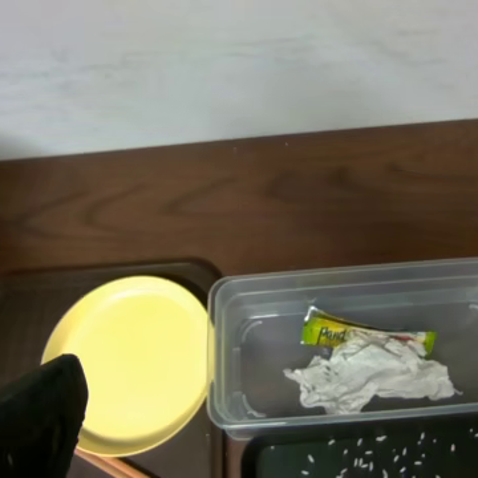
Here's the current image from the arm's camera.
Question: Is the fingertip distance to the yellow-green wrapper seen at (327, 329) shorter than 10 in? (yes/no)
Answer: No.

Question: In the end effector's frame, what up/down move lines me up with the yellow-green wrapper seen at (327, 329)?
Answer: 8.5 in down.

